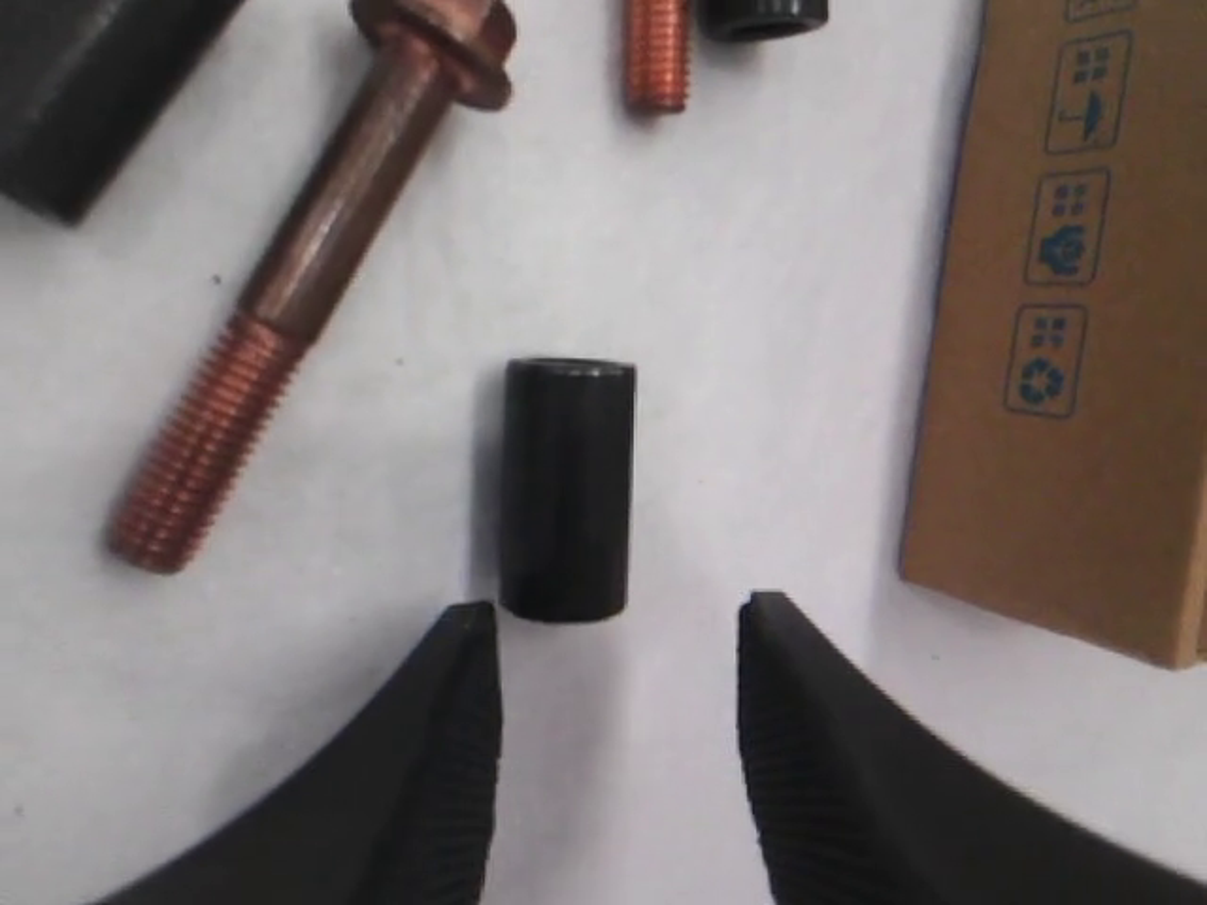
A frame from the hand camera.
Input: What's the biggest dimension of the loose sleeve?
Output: 3.5 cm
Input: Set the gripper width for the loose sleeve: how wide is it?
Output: 1.8 cm
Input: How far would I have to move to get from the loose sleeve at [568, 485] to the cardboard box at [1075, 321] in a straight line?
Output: 9.0 cm
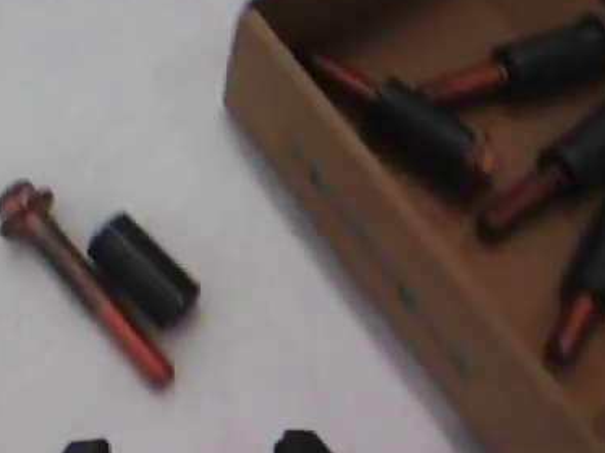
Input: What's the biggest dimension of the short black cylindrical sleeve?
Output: 3.7 cm
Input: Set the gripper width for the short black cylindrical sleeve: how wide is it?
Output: 1.7 cm
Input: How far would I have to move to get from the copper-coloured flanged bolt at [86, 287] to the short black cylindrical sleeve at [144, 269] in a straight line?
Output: 1.9 cm
